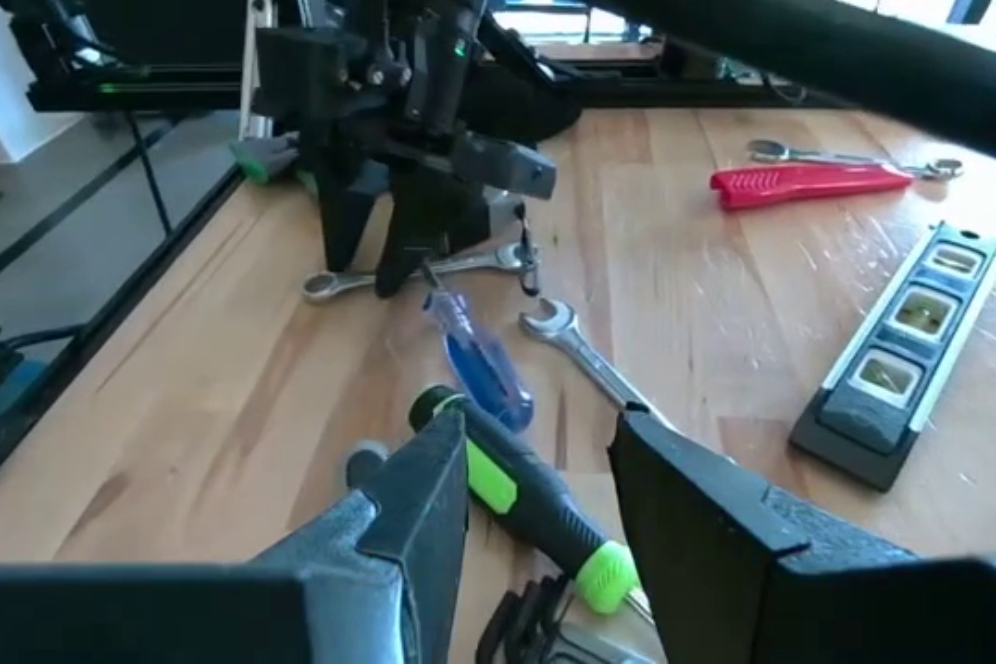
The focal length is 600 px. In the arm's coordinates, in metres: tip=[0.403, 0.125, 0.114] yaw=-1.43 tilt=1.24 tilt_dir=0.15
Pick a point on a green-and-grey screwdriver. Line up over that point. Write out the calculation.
Green-and-grey screwdriver: at (515, 487)
Spot straight below the gripper: below the picture
Gap right in the picture ≈ -0.006 m
Gap up in the picture ≈ 0.057 m
Picture right, in the arm's axes = (cos(yaw), sin(yaw)) = (cos(-1.43), sin(-1.43)) = (0.140, -0.990)
Picture up, in the arm's axes = (-sin(yaw), cos(yaw)) = (0.990, 0.140)
Move = gap right * picture right + gap up * picture up = -0.006 * (0.140, -0.990) + 0.057 * (0.990, 0.140) = (0.056, 0.014) m
New position = tip + move = (0.403, 0.125) + (0.056, 0.014) = (0.459, 0.139) m
Length of the move = sqrt(0.056^2 + 0.014^2) = 0.058 m
Lined up before the move (within 0.02 m)? 0.058 >= 0.02, so no
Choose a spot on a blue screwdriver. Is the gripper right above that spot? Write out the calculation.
Blue screwdriver: at (482, 370)
Spot straight below the gripper: below the picture
Gap right in the picture ≈ -0.019 m
Gap up in the picture ≈ 0.130 m
Picture right, in the arm's axes = (cos(yaw), sin(yaw)) = (cos(-1.43), sin(-1.43)) = (0.140, -0.990)
Picture up, in the arm's axes = (-sin(yaw), cos(yaw)) = (0.990, 0.140)
Move = gap right * picture right + gap up * picture up = -0.019 * (0.140, -0.990) + 0.130 * (0.990, 0.140) = (0.126, 0.037) m
New position = tip + move = (0.403, 0.125) + (0.126, 0.037) = (0.529, 0.162) m
Length of the move = sqrt(0.126^2 + 0.037^2) = 0.131 m
Lined up (within 0.02 m)? 0.131 >= 0.02, so no
